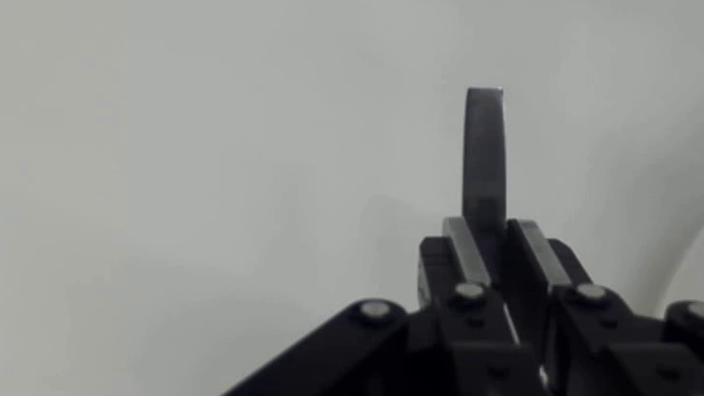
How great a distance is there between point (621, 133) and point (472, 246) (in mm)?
100

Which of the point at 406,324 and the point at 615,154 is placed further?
the point at 615,154

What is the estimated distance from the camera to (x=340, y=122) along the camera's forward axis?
0.232 m

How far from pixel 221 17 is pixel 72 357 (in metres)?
0.138

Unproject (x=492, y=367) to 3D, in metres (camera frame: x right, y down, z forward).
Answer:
(0.020, 0.025, 0.095)

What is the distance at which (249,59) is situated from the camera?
9.25 inches

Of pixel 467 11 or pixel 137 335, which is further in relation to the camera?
pixel 137 335

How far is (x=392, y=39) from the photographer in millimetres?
228

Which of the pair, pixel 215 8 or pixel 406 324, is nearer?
pixel 406 324

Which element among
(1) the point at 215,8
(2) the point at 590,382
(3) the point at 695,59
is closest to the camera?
(2) the point at 590,382

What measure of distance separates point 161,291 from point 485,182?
13.1 cm

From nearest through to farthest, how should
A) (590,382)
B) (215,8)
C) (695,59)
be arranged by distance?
(590,382) < (695,59) < (215,8)

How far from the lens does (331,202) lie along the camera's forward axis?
233 mm

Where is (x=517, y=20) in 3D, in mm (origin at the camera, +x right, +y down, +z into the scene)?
(57, -61, 223)

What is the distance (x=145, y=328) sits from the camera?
24.4cm

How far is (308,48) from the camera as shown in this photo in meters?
0.232

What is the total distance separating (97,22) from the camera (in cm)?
24.2

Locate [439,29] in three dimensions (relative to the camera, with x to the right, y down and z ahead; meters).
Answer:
(0.031, -0.059, 0.226)

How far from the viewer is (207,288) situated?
240 mm

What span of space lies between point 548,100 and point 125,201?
0.156 metres

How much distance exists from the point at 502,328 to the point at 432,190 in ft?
0.389

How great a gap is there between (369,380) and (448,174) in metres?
0.127

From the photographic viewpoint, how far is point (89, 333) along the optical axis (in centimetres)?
24.7
